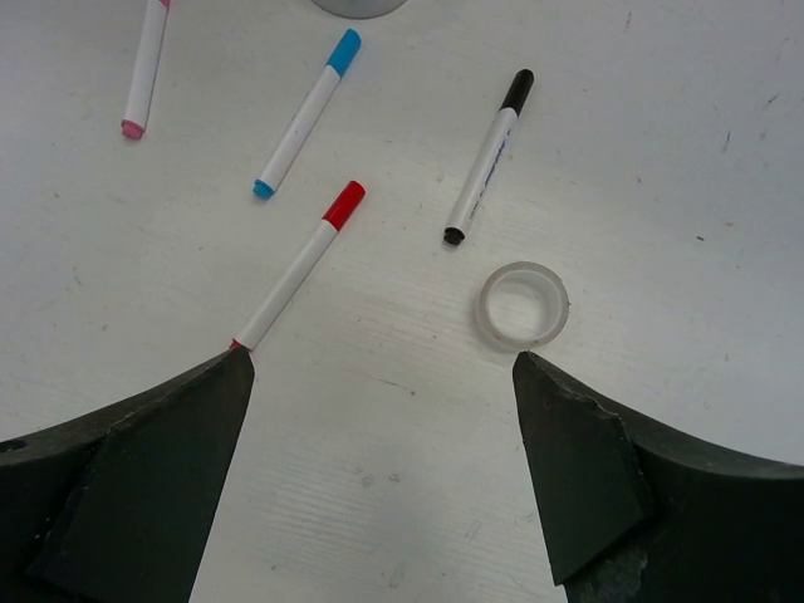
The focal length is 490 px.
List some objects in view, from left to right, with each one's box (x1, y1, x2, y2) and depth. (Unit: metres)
pink marker: [122, 0, 170, 141]; 0.308 m
pink marker: [231, 181, 366, 350]; 0.294 m
blue marker: [254, 29, 361, 200]; 0.299 m
black marker: [443, 69, 534, 246]; 0.291 m
clear tape roll: [475, 261, 570, 352]; 0.283 m

